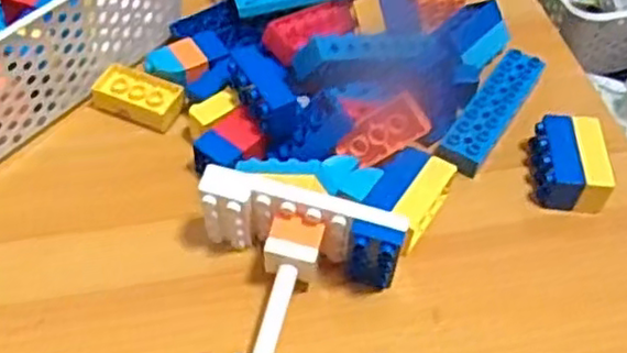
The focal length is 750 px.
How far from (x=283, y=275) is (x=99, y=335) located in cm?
12.6

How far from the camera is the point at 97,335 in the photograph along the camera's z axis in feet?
1.55

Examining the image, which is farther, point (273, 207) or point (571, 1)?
point (571, 1)

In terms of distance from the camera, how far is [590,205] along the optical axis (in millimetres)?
534

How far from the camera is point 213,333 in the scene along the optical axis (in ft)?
1.54

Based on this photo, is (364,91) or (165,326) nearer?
(165,326)

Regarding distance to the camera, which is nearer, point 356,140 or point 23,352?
point 23,352

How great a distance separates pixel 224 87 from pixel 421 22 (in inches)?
8.11

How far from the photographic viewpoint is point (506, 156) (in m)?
0.57

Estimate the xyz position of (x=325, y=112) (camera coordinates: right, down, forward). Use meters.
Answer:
(0.008, -0.045, 0.524)

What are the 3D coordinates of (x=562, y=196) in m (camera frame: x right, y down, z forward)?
(0.172, 0.014, 0.531)

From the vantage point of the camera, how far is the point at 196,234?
509 millimetres

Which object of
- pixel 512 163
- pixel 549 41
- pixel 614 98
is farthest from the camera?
pixel 614 98

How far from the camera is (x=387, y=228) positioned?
17.47 inches

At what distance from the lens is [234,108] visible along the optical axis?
54.4 centimetres

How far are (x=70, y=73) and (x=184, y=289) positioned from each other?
0.19 metres

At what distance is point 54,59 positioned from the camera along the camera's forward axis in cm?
51.8

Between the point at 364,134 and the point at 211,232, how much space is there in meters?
0.13

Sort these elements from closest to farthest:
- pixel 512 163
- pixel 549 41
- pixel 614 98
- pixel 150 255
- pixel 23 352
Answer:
pixel 23 352
pixel 150 255
pixel 512 163
pixel 549 41
pixel 614 98

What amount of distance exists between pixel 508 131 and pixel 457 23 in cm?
9.7

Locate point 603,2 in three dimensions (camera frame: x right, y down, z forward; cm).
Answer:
(32.6, -19.6, 85.9)

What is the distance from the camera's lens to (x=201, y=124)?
0.54 metres

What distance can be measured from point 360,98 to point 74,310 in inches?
10.14
